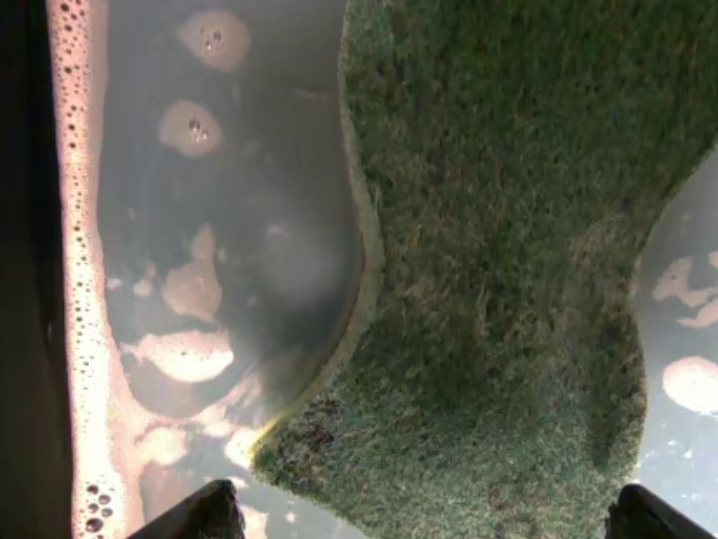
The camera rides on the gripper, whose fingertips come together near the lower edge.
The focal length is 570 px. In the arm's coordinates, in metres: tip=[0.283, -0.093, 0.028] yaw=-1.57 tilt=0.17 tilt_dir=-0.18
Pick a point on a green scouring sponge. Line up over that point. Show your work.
Green scouring sponge: at (539, 112)
Where the gripper would land: (420, 489)
Error right in the image ≈ 0.019 m
Error up in the image ≈ 0.065 m
Image right, in the arm's axes = (cos(yaw), sin(yaw)) = (cos(-1.57), sin(-1.57)) = (0.001, -1.000)
Image up, in the arm's axes = (-sin(yaw), cos(yaw)) = (1.000, 0.001)
Move = error right × image right + error up × image up = 0.019 × (0.001, -1.000) + 0.065 × (1.000, 0.001) = (0.065, -0.019) m
Target = tip + move = (0.283, -0.093) + (0.065, -0.019) = (0.348, -0.112) m
Length of the move = √(0.065² + (-0.019)²) = 0.068 m
Lined up before moving (within 0.02 m)? 0.068 ≥ 0.02, so no
